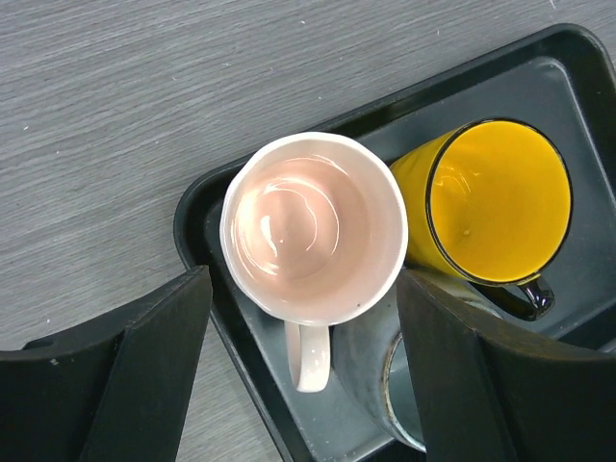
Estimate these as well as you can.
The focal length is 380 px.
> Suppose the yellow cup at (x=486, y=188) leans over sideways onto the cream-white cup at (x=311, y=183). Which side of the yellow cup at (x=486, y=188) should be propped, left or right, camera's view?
Left
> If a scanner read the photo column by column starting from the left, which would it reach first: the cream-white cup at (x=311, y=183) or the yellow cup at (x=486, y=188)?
The cream-white cup
